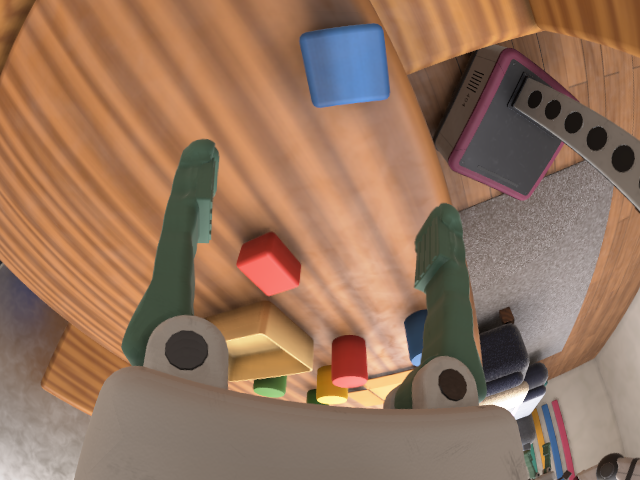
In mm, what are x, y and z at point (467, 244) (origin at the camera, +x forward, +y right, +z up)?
(1301, 722, -22)

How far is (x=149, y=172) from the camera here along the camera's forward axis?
253 millimetres

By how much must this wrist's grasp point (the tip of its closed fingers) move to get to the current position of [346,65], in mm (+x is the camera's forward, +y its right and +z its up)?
(15, 13, 81)

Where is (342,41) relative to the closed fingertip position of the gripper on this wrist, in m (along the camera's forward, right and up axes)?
(0.005, 0.010, 0.092)

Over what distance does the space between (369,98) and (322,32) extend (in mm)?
50

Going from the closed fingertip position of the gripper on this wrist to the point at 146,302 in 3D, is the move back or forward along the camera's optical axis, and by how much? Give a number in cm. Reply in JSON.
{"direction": "back", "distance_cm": 7.4}

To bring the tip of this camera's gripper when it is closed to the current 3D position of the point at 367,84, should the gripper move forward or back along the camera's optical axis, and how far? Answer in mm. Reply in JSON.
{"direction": "forward", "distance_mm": 22}

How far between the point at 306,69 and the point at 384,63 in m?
0.046

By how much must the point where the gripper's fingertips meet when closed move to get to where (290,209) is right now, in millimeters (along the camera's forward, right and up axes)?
(148, -32, 8)

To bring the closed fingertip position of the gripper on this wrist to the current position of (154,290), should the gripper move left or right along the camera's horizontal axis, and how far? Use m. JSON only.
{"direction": "left", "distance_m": 0.044}

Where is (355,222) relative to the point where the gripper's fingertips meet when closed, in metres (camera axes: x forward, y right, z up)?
(0.156, 0.033, -0.004)

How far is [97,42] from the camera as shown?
16.0cm

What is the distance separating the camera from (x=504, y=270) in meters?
1.424

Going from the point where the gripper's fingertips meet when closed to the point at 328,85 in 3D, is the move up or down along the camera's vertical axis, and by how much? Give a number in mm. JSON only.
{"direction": "up", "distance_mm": 71}

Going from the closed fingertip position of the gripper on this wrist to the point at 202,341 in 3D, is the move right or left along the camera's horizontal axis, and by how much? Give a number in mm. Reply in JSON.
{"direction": "left", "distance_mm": 28}

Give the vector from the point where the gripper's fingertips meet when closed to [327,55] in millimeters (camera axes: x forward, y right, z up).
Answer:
(11, 1, 85)

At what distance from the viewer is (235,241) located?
1.025 ft

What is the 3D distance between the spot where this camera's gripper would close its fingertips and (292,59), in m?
0.128

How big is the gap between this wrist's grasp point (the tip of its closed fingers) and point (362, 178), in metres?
0.132

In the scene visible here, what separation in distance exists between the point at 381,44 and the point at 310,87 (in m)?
0.050
